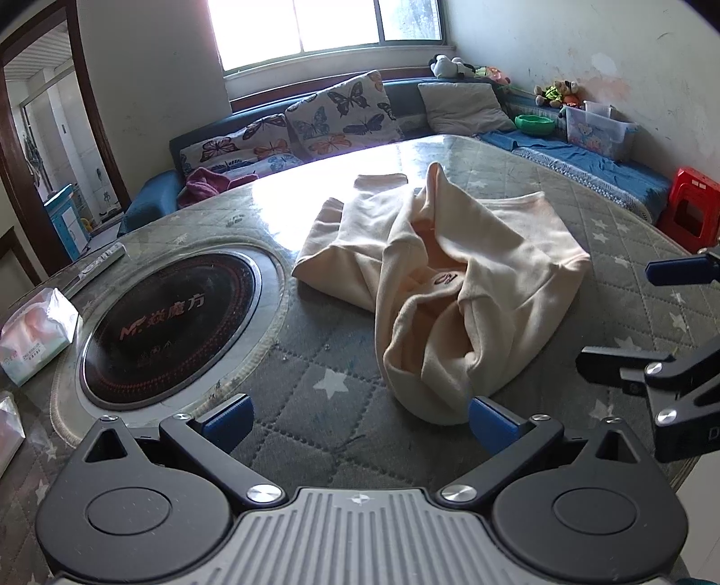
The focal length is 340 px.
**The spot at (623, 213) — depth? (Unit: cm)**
34.9

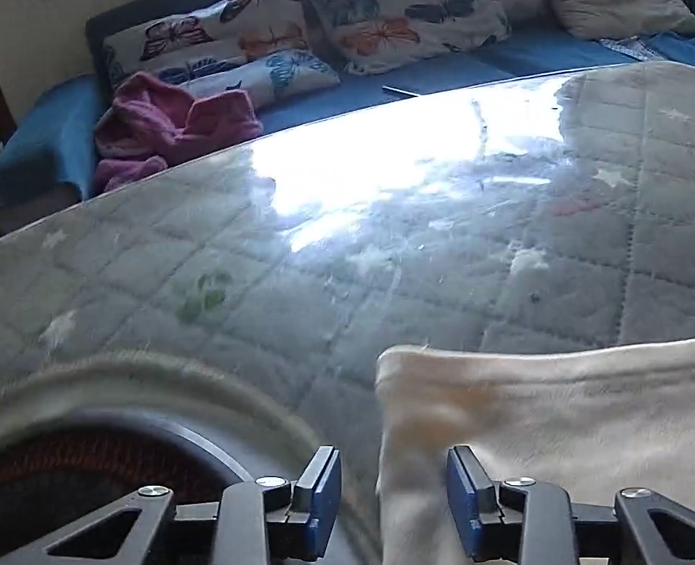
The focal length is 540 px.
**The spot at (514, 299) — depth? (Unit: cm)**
22.7

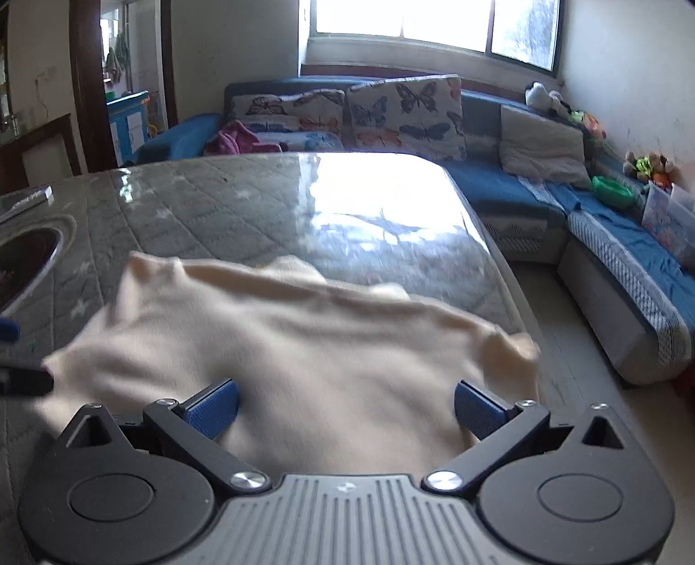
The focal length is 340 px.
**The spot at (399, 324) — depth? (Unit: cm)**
18.9

